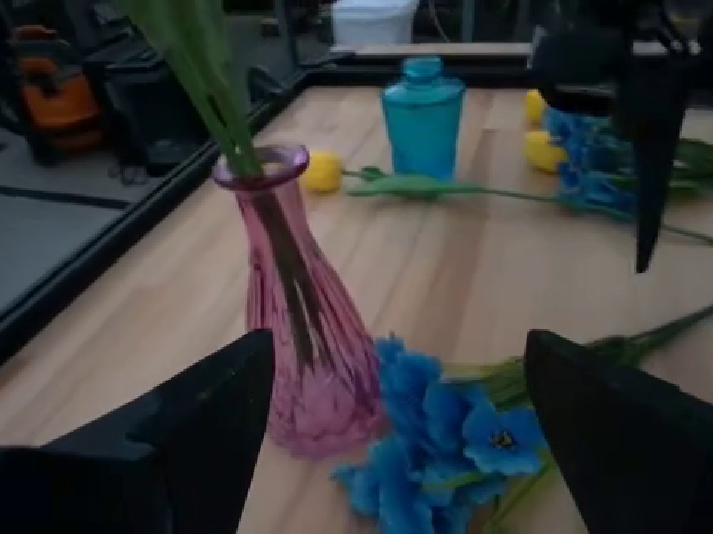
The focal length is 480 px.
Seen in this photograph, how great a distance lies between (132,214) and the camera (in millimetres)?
410

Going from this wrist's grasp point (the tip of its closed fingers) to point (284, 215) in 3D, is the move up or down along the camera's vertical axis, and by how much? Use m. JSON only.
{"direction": "up", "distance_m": 0.038}

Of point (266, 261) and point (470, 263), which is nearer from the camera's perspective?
point (266, 261)

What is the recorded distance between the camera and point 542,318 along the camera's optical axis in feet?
0.95

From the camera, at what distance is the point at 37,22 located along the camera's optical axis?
2924 millimetres

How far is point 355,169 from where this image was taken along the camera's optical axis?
0.46 metres

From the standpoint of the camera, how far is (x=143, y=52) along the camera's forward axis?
2.14 metres

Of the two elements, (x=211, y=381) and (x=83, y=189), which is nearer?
(x=211, y=381)

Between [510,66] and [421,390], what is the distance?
0.50m

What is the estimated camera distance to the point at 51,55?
2345 mm

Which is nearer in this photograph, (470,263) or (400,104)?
(470,263)

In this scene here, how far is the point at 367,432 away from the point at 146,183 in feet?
7.55

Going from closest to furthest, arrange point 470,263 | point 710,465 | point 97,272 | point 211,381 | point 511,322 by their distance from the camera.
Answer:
1. point 710,465
2. point 211,381
3. point 511,322
4. point 470,263
5. point 97,272

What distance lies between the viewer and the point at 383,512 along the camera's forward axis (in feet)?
0.64

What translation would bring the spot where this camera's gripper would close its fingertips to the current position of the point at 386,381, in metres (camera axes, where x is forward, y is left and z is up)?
(0.112, -0.002, -0.033)

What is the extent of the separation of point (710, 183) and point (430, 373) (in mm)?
301

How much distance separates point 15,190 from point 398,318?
270.3cm

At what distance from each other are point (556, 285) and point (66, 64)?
2744 millimetres

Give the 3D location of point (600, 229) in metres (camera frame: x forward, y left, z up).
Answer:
(0.351, -0.180, 0.028)

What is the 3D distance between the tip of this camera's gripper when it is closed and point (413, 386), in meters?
0.11

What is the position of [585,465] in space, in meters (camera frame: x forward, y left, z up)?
(0.083, -0.040, -0.035)

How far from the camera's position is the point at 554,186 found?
1.317ft

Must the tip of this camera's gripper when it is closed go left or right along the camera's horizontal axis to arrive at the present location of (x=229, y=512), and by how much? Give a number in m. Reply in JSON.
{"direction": "left", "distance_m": 0.033}

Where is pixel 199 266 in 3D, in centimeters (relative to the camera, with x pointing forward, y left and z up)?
(36.9, 12.0, 0.0)

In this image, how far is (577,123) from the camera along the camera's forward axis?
377 millimetres

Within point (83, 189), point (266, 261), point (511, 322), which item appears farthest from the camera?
point (83, 189)

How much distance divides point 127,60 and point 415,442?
2.34 metres
